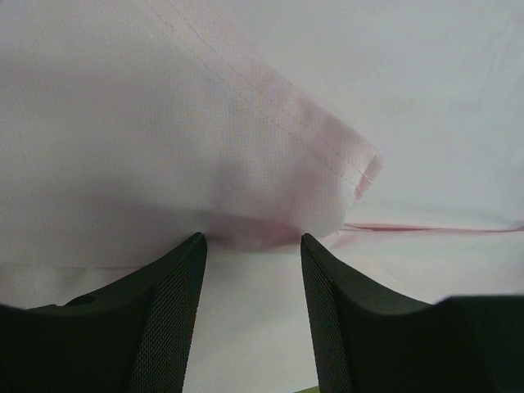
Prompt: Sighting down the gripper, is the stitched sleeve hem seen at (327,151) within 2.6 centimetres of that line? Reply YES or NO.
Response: NO

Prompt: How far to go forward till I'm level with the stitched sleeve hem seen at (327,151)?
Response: 52 millimetres

